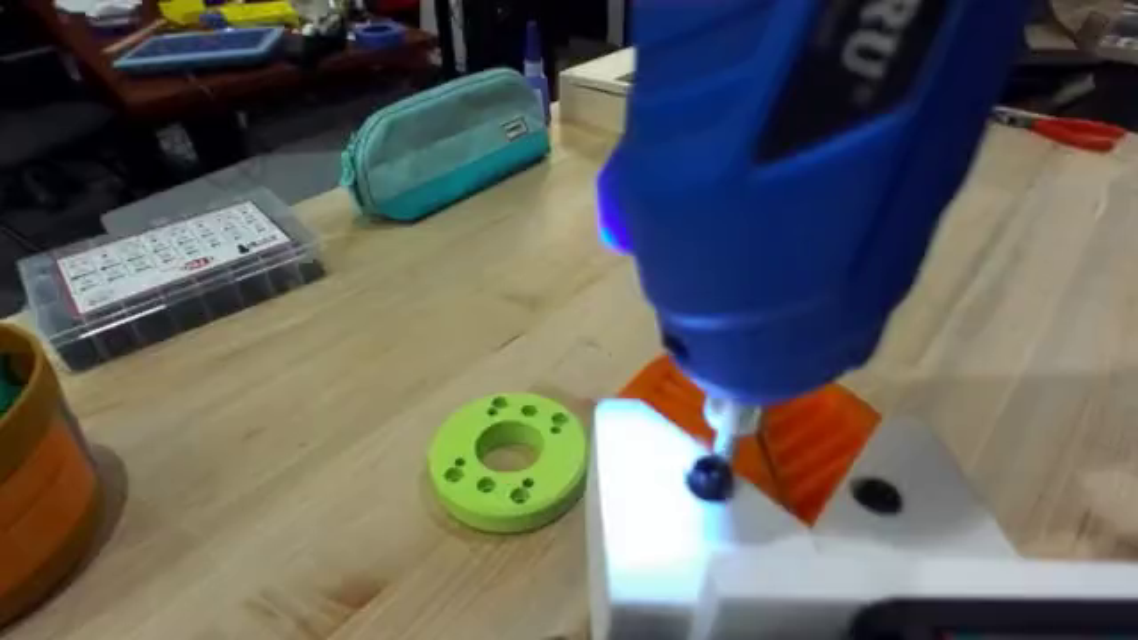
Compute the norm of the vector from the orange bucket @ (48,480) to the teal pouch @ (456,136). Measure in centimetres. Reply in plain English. Just about 44.4cm.
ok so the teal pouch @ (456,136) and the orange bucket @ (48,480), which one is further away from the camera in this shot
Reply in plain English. That's the teal pouch.
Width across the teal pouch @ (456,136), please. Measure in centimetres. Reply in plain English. About 10.0cm across.
